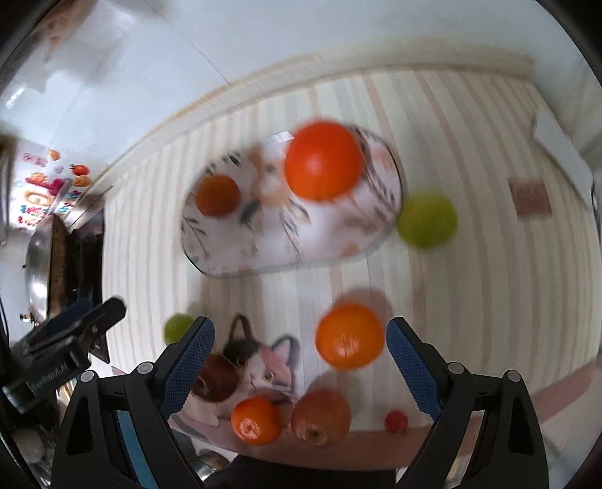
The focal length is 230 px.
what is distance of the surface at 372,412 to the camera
8.3 inches

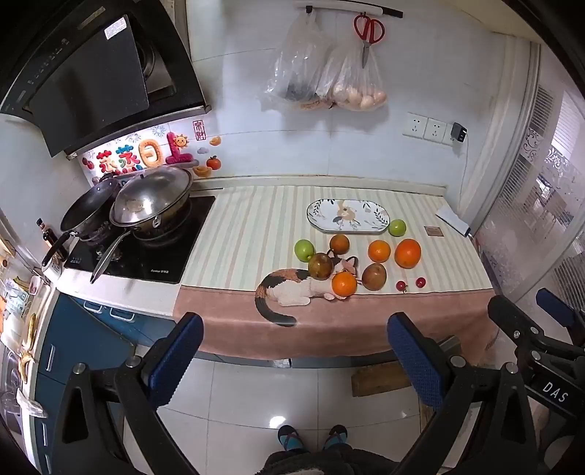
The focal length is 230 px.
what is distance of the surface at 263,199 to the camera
32.5 inches

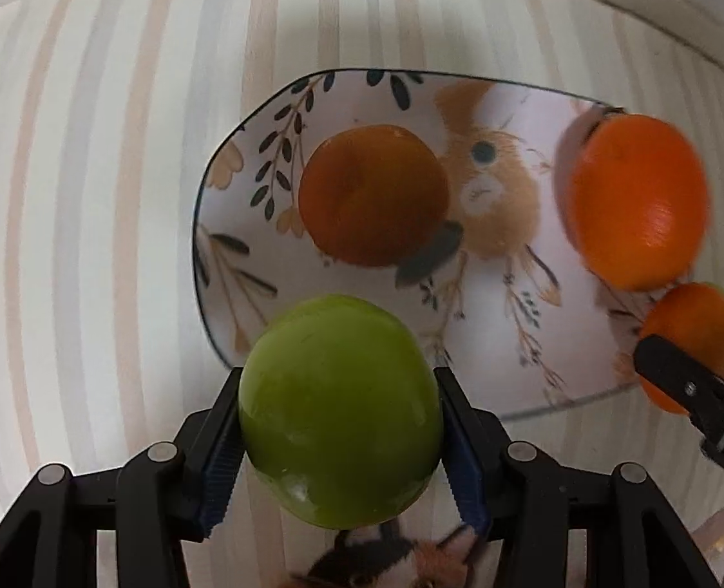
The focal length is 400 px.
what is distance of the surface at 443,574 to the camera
7.8 inches

